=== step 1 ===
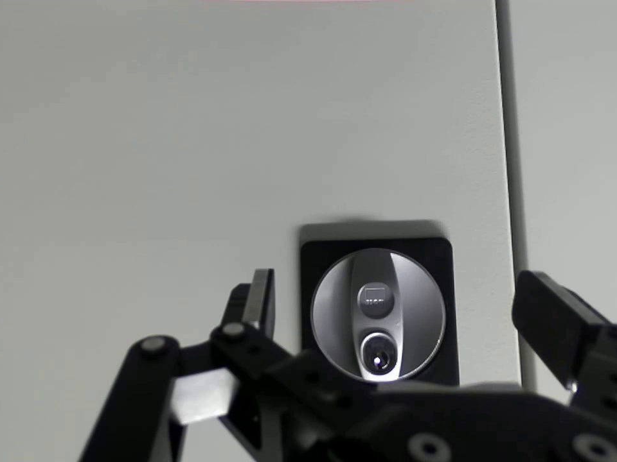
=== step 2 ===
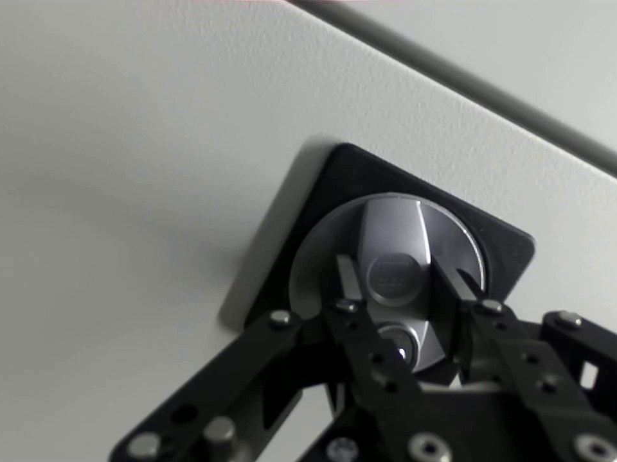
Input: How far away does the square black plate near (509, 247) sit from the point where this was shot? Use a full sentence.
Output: The estimated depth of the square black plate near (509, 247) from the camera is 16.4 centimeters.
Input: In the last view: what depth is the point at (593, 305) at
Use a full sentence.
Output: The point at (593, 305) has a depth from the camera of 17.2 centimeters.
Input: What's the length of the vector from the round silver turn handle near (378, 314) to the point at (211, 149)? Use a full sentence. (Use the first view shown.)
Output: The 3D distance between the round silver turn handle near (378, 314) and the point at (211, 149) comes to 14.2 centimeters.
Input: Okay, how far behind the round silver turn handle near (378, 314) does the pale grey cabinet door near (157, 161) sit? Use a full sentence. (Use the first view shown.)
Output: The depth offset of the pale grey cabinet door near (157, 161) relative to the round silver turn handle near (378, 314) is 4.2 centimeters.
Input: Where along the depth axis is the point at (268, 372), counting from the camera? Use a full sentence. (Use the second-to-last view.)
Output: The point at (268, 372) lies at roughly 9.5 centimeters from the camera.
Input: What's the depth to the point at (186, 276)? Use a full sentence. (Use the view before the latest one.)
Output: Along the camera's viewing axis, the point at (186, 276) is 26.9 centimeters out.
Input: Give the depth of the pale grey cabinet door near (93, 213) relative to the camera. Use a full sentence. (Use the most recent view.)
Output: The distance between the camera and the pale grey cabinet door near (93, 213) comes out to 16.4 centimeters.
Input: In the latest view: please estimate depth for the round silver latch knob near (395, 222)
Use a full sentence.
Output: The estimated depth of the round silver latch knob near (395, 222) from the camera is 15.8 centimeters.
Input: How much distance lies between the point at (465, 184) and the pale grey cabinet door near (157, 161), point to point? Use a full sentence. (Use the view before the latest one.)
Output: The pale grey cabinet door near (157, 161) lies at a distance from the point at (465, 184) of about 18.7 centimeters.
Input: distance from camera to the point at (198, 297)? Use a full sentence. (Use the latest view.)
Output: The distance from the camera to the point at (198, 297) is 17.3 centimeters.
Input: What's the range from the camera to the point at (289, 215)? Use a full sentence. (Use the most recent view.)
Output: As far as I can tell, the point at (289, 215) is 16.5 centimeters from the camera.
